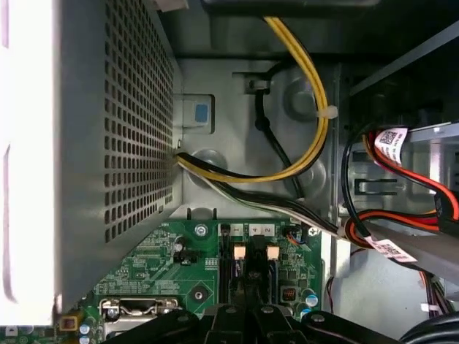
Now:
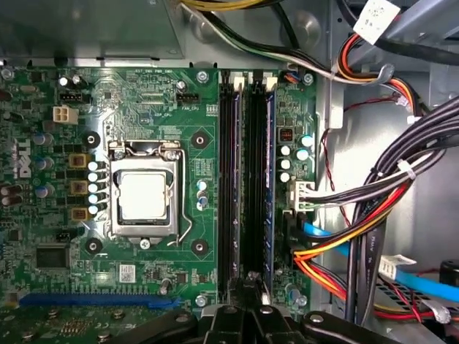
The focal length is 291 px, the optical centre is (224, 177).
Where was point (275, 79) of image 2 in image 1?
[276, 248]
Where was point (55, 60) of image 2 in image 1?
hidden
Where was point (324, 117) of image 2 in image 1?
[330, 264]
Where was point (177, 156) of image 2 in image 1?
hidden
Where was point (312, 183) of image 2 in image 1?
out of view
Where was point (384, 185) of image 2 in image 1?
out of view
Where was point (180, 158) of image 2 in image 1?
hidden
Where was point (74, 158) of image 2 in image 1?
[65, 321]
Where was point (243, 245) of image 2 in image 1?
out of view
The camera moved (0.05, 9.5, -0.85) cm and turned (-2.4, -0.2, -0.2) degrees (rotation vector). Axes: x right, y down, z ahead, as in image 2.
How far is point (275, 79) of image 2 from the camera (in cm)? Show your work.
Match in image 1: (276, 248)
Lens distortion: small
Corrected for the turn = (276, 248) rotated by (2.4, 0.2, 0.2) degrees = (276, 235)
Shift in y = 235 - 79 = 156 px
Pixels from centre = 235 - 177 = 58 px
Depth = (focal length * move down - pixels from centre * move ahead) / shift = (291 * 9.5 - 58 * (-0.85)) / 156 = (2764.5 - (-49.3)) / 156 = 2813.8 / 156 = 18.0 cm
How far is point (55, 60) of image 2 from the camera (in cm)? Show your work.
Match in image 1: hidden, so can't triangulate
Estimated depth: about 20.4 cm
